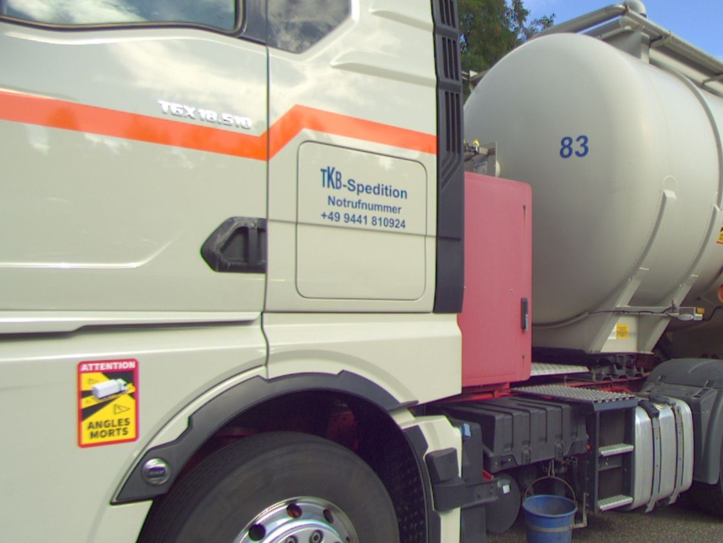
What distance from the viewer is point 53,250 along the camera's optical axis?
2.10 meters

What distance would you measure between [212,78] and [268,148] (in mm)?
284

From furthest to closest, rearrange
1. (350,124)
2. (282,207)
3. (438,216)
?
(438,216), (350,124), (282,207)

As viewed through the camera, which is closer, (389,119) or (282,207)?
(282,207)

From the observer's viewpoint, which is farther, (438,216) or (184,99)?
(438,216)

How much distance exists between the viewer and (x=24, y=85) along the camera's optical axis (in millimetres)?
2077

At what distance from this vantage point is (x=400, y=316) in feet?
9.07

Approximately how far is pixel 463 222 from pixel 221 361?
1194 millimetres

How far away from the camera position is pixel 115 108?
7.19 ft

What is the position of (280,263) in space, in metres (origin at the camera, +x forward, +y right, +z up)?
(2.47, -0.29, 0.02)

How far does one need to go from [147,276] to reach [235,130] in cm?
57

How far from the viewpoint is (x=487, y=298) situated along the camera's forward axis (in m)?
3.42

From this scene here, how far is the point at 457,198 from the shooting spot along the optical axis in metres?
3.36

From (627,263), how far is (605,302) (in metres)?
0.39

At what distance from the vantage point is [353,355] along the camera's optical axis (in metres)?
2.58

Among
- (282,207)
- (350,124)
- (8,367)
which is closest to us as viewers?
(8,367)

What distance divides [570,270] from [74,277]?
3.20 metres

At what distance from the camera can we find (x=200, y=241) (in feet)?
7.60

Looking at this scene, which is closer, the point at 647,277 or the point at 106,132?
the point at 106,132

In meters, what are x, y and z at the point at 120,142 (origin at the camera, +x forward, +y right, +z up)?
(2.20, -0.74, 0.38)

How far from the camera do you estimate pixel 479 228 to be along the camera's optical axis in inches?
133

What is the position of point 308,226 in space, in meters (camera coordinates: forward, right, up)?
(2.52, -0.19, 0.16)

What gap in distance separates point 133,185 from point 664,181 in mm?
3285
